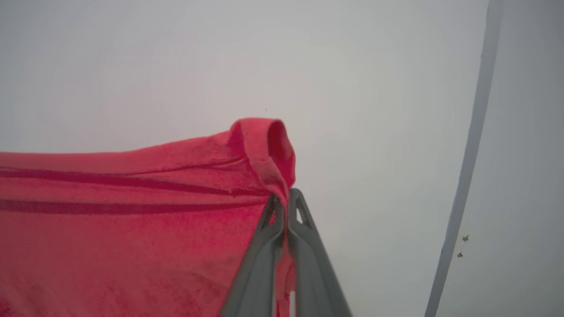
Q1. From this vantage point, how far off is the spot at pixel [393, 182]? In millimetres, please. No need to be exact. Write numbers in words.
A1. two hundred eighty-nine millimetres

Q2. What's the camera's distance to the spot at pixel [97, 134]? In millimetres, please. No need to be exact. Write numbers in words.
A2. two hundred eighty-three millimetres

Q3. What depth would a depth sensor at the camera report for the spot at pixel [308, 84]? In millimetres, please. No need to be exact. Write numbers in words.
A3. two hundred sixty-four millimetres

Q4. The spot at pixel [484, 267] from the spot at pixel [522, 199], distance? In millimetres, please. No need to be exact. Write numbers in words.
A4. one hundred forty-five millimetres

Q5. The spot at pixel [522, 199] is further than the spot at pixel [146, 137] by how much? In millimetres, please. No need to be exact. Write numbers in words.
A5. forty-eight millimetres

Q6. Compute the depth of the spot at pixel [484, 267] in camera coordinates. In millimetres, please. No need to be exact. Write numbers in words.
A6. three hundred eighty-two millimetres

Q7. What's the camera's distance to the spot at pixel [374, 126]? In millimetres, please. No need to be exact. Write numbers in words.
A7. two hundred sixty-eight millimetres

